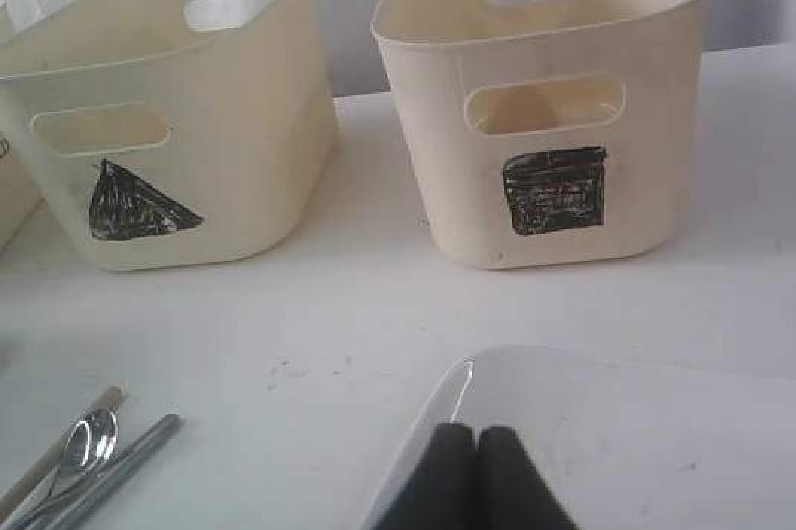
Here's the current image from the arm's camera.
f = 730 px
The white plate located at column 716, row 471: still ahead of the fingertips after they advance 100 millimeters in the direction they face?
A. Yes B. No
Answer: A.
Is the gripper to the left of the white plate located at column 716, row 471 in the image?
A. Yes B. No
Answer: A.
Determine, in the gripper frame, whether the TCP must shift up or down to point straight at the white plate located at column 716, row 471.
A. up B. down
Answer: B.
